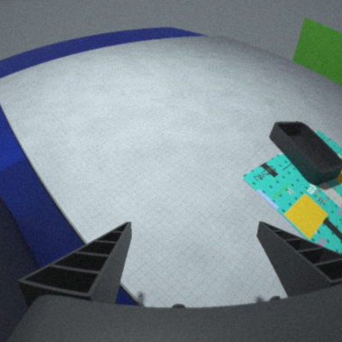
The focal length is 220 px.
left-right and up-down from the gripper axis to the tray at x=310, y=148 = right by 26 cm, then up by 4 cm
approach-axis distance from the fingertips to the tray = 23 cm
